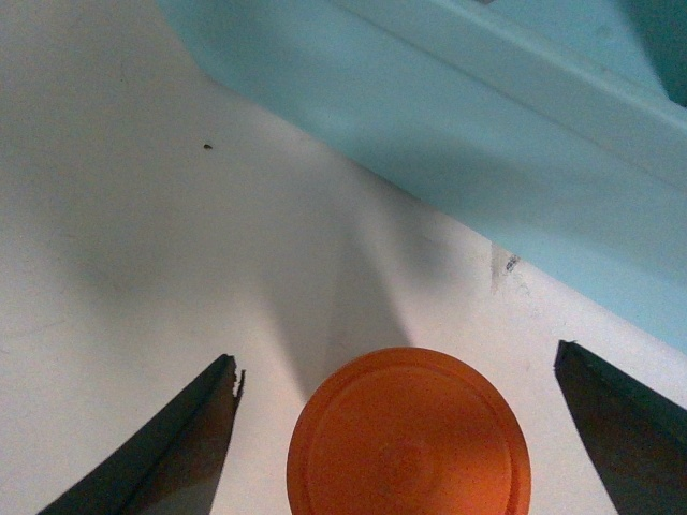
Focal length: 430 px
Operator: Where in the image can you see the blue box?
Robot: <482, 141>
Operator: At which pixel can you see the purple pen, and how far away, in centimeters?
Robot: no purple pen in this image
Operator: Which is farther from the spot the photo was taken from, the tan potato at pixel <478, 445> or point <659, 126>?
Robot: not visible
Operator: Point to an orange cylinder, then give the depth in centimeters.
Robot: <408, 435>, 8.3 cm
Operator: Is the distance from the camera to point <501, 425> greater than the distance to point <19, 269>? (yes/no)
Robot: no
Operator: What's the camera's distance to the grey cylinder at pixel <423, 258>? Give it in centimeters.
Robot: not in view
